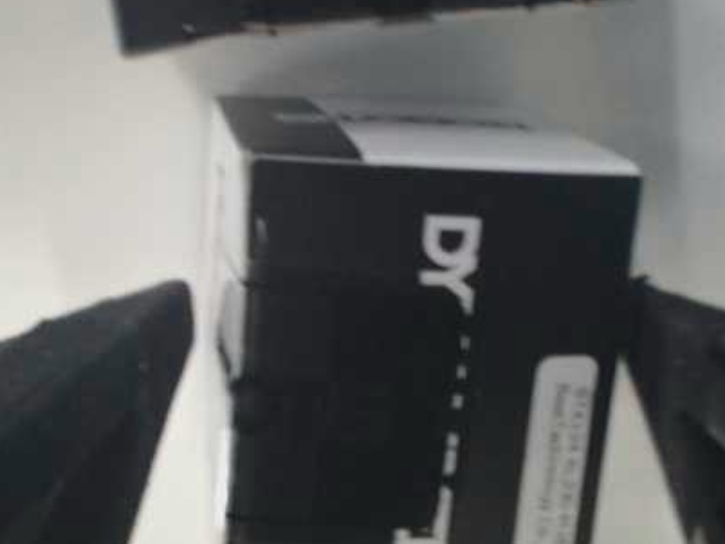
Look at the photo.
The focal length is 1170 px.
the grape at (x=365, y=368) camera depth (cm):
not in view
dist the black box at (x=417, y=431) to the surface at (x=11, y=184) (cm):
7.4
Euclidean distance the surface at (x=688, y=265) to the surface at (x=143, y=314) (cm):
9.1
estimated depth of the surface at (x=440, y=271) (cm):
13.5
